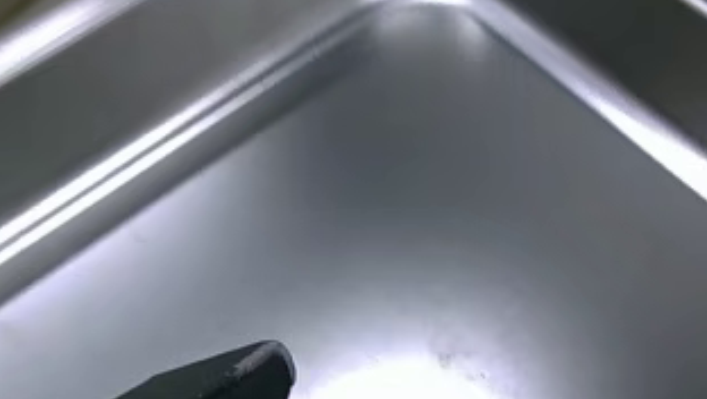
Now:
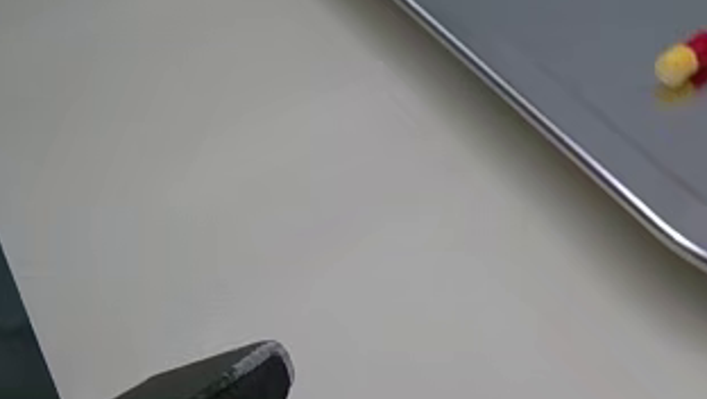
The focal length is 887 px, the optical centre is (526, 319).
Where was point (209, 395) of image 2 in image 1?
on the gripper
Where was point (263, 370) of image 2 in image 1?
on the gripper
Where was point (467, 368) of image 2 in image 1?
out of view
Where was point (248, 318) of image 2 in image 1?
out of view
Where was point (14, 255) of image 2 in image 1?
out of view
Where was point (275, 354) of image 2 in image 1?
on the gripper
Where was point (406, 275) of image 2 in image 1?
out of view
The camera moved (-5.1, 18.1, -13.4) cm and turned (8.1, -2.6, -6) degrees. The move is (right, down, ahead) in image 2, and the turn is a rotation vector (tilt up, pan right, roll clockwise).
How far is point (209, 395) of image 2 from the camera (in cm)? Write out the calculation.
In image 1: it moves with the camera, so can't triangulate
Depth by eye ≈ 8.0 cm
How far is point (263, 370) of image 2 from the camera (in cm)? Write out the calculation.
In image 1: it moves with the camera, so can't triangulate
Depth by eye ≈ 9.6 cm
